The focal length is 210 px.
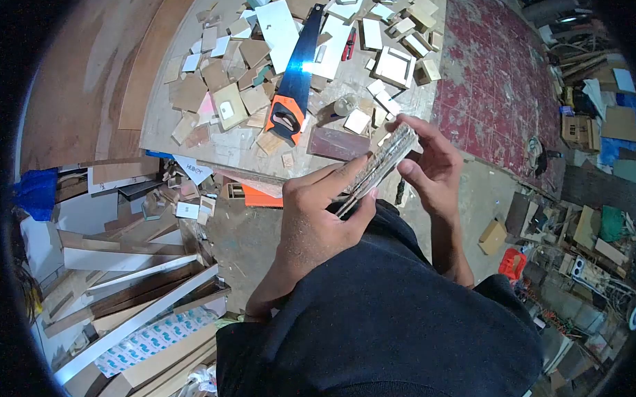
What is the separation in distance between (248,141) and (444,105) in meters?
1.39

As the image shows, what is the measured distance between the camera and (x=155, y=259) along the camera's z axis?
1.16m

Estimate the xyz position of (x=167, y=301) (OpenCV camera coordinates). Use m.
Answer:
(-1.040, 0.679, 1.040)

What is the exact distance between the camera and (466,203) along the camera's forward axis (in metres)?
1.55

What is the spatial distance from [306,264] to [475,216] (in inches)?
79.12

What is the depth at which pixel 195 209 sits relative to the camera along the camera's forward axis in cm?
140.3

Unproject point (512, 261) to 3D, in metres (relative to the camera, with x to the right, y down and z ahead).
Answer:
(2.261, 0.718, 1.619)

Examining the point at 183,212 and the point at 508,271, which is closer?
the point at 183,212

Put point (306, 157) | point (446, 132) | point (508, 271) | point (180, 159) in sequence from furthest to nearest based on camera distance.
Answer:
point (508, 271), point (446, 132), point (180, 159), point (306, 157)

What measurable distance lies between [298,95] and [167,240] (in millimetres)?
1409

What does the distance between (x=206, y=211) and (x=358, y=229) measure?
151.1cm

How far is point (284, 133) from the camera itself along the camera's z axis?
673 millimetres

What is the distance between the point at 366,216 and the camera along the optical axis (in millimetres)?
220

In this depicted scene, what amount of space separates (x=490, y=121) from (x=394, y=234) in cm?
178.2

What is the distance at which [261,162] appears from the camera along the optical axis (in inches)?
27.42

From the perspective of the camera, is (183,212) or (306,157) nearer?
(306,157)

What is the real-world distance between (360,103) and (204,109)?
1.834 ft

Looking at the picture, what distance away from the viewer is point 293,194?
19.2 cm

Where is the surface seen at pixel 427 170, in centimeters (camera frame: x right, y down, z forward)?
(15.0, -4.1, 26.4)

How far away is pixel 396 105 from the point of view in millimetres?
673

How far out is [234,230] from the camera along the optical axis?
1498mm

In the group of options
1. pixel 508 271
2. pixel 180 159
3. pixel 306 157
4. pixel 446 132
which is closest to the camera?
pixel 306 157
